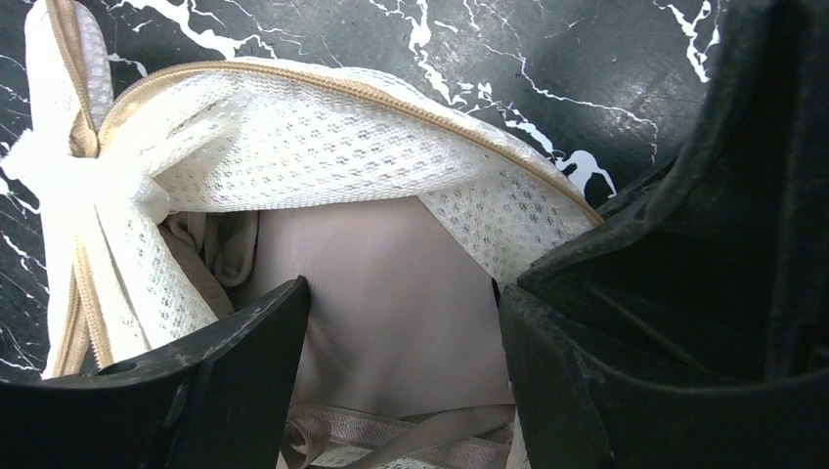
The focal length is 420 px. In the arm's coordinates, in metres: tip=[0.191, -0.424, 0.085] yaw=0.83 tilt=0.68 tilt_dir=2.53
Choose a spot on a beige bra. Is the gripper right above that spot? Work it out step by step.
Beige bra: pixel (380, 283)
Going straight down, the gripper lands at: (401, 291)
Offset right in the picture ≈ -0.006 m
Offset up in the picture ≈ 0.004 m
Picture right, in the arm's axes = (cos(yaw), sin(yaw)) = (cos(0.83), sin(0.83)) = (0.675, 0.738)
Picture up, in the arm's axes = (-sin(yaw), cos(yaw)) = (-0.738, 0.675)
Move = offset right × picture right + offset up × picture up = -0.006 × (0.675, 0.738) + 0.004 × (-0.738, 0.675) = (-0.007, -0.002) m
Target = tip + move = (0.191, -0.424) + (-0.007, -0.002) = (0.184, -0.426) m
Distance to move = √((-0.007)² + (-0.002)²) = 0.007 m
Lined up (within 0.02 m)? 0.007 < 0.02, so yes
